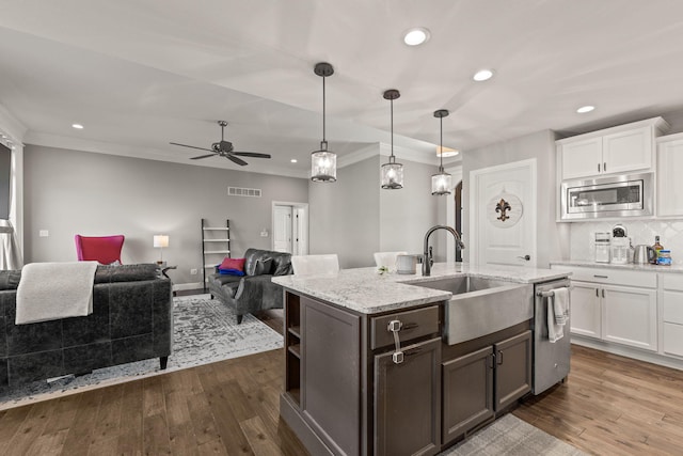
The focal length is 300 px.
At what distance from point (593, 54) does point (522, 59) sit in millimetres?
464

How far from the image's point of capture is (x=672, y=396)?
7.34ft

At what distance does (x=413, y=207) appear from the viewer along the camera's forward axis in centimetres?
603

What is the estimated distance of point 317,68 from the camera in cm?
221

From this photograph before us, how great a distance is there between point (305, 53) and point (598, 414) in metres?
3.13

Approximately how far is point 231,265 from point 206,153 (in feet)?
8.64

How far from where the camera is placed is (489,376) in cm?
181

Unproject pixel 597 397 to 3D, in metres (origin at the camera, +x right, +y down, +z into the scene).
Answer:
(1.89, 1.25, 2.22)

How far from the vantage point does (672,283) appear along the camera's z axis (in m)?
2.66

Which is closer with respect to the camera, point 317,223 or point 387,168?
point 387,168

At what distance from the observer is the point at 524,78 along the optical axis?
2.41m

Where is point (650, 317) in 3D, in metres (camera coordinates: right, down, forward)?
(2.84, 0.82, 2.77)

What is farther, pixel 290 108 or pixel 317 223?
pixel 317 223

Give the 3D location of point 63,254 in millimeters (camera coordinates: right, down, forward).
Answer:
(-4948, 475, 5355)

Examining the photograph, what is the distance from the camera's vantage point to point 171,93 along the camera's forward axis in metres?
3.62

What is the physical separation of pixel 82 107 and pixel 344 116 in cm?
366

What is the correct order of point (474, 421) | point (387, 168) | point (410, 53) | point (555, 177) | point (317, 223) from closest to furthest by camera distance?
point (474, 421) < point (410, 53) < point (387, 168) < point (555, 177) < point (317, 223)

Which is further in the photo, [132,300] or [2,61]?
[2,61]

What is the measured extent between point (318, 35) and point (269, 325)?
3.28 metres

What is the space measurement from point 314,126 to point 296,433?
4076 millimetres

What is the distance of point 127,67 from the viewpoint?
305 cm

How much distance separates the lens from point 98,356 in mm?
2330

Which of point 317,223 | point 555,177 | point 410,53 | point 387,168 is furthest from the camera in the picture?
point 317,223
